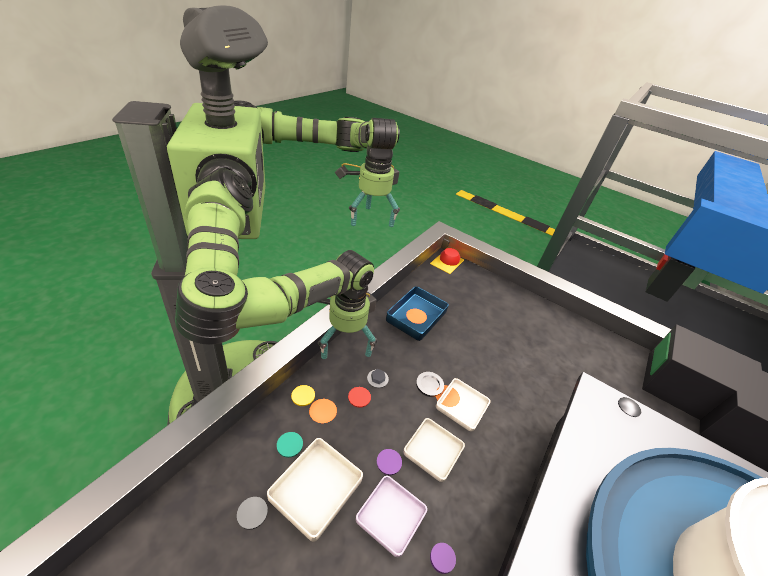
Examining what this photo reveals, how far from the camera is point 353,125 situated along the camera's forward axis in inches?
41.43

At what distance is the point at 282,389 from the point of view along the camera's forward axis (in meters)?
0.89

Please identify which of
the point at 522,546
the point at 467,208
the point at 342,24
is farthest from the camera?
the point at 342,24

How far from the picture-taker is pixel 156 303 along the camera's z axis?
82.90 inches

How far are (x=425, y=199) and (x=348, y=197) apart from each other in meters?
0.69

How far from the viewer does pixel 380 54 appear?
499.9 cm

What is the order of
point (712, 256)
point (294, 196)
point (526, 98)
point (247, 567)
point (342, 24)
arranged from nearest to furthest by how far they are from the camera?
1. point (247, 567)
2. point (712, 256)
3. point (294, 196)
4. point (526, 98)
5. point (342, 24)

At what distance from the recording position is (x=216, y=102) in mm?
819

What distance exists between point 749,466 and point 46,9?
14.604ft

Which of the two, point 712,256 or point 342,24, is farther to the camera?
point 342,24

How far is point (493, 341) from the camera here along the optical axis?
109.2 cm

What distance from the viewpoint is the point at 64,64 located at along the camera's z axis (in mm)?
3044

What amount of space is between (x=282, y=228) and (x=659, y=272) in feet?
7.48

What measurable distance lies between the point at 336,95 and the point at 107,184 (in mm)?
3458

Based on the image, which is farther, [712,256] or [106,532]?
[712,256]

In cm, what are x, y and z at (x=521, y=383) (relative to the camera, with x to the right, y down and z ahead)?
(35.3, 24.5, 99.3)

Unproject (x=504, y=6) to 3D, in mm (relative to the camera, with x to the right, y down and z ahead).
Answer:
(1240, -2897, 3981)

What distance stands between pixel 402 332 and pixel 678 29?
4.11 metres

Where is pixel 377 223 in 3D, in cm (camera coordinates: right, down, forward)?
(-5.1, -50.6, 303.2)

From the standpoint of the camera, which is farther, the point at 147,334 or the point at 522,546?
the point at 147,334

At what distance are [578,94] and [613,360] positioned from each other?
3.86m

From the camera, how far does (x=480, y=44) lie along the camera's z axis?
4276 millimetres

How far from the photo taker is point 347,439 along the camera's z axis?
81.7cm
